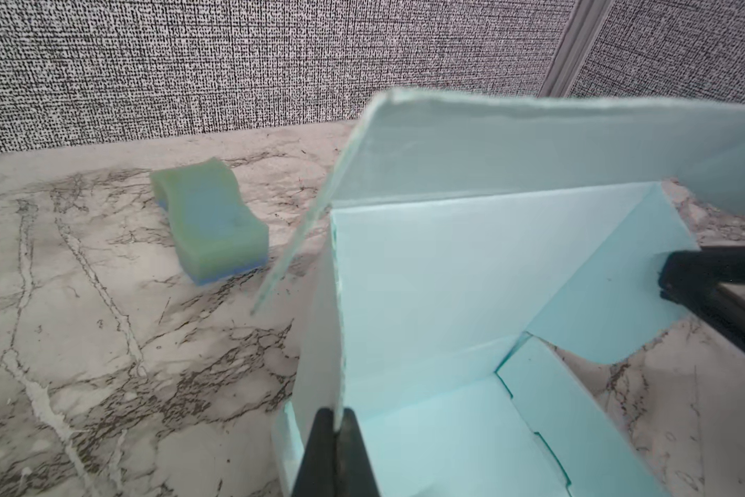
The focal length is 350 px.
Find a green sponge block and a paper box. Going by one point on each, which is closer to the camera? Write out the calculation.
Green sponge block: at (220, 238), depth ≈ 25.1 cm
Paper box: at (507, 227), depth ≈ 12.2 cm
Compare the depths: 12.2 < 25.1
Closer: paper box
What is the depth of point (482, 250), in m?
0.126
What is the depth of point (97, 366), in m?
0.208
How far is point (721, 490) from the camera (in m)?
0.196
